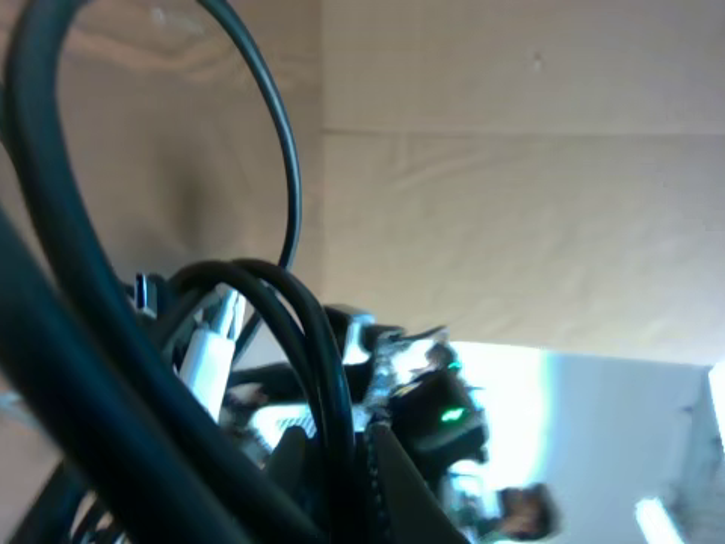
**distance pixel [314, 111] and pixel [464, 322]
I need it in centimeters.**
49.4

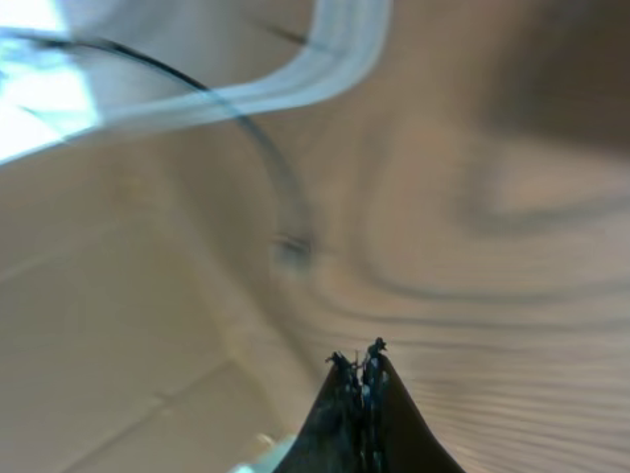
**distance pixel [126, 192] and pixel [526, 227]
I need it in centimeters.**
99.9

